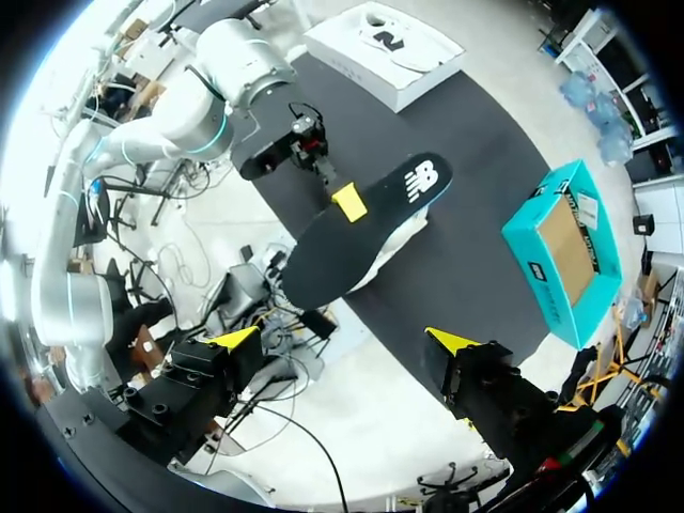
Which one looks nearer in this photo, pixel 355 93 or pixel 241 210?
pixel 355 93

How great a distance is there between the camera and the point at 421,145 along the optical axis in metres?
0.492

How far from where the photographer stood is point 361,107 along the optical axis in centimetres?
50.9

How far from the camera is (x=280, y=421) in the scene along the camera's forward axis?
4.885ft

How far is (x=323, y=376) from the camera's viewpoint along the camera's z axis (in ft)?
4.588

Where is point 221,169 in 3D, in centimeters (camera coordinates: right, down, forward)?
(-89.7, -60.7, 141.2)

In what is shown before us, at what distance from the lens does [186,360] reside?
0.061m

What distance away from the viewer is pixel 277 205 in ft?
1.841

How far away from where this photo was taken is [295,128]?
0.563 feet

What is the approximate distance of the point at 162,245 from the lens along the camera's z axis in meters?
1.569

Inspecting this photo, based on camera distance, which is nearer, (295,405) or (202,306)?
(202,306)

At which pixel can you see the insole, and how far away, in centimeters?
(358, 229), 25.1 centimeters

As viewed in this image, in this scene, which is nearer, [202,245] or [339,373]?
[339,373]

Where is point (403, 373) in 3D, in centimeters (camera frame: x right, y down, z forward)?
(39.3, 80.3, 130.4)

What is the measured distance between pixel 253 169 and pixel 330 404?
1706 millimetres

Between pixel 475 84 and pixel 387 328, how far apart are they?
0.744 meters

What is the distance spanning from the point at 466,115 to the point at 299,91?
1.615 feet

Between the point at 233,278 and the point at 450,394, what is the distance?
3.868 ft

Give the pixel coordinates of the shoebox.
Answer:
(561, 251)
